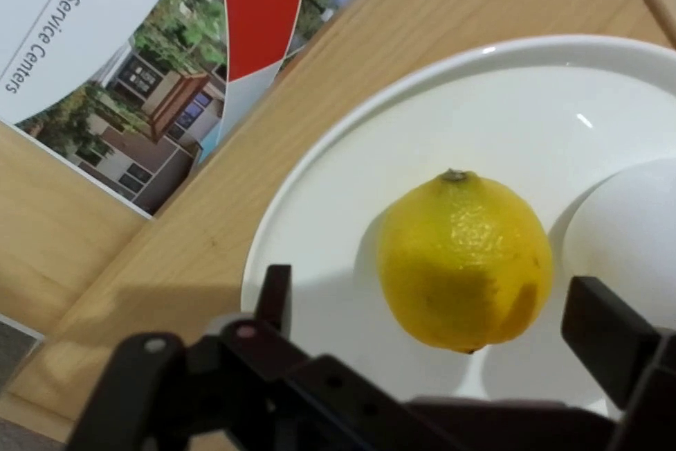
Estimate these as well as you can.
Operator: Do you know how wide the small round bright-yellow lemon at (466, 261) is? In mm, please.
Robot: About 69 millimeters.
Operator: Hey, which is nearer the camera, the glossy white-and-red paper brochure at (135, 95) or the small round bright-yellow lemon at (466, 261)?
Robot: The small round bright-yellow lemon.
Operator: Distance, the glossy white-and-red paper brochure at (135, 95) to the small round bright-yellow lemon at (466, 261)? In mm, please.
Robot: About 169 millimeters.
